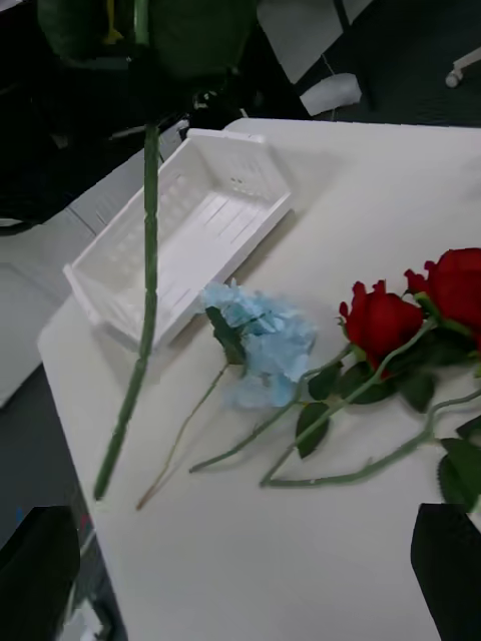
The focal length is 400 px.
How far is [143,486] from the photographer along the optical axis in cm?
49.7

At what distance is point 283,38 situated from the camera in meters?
2.29

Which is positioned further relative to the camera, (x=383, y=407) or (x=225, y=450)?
(x=225, y=450)

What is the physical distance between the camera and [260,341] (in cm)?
41.6

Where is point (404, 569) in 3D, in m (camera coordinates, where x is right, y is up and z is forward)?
(0.133, -0.195, 0.306)

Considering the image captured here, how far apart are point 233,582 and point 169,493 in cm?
13.1

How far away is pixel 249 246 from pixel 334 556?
41.2 cm

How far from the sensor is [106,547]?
1.567 ft

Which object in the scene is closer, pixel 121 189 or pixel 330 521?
pixel 330 521

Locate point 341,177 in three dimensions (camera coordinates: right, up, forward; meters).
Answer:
(0.163, 0.223, 0.606)

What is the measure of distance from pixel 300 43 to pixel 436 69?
0.92m

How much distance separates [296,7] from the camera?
2.22 metres

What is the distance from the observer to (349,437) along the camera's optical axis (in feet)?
1.27

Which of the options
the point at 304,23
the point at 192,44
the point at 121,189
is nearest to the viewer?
the point at 192,44

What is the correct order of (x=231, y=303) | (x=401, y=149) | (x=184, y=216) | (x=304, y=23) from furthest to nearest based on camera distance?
1. (x=304, y=23)
2. (x=184, y=216)
3. (x=401, y=149)
4. (x=231, y=303)

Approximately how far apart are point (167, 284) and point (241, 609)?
0.50 m

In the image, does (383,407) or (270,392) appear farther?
(270,392)

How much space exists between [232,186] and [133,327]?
322 millimetres

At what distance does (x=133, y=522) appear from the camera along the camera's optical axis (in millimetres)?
476

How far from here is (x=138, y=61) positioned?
0.463ft

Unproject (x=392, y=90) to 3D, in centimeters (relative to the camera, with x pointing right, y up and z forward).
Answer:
(76.3, 112.8, 189.8)

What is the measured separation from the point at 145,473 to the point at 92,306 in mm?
248

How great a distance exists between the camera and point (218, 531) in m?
0.41
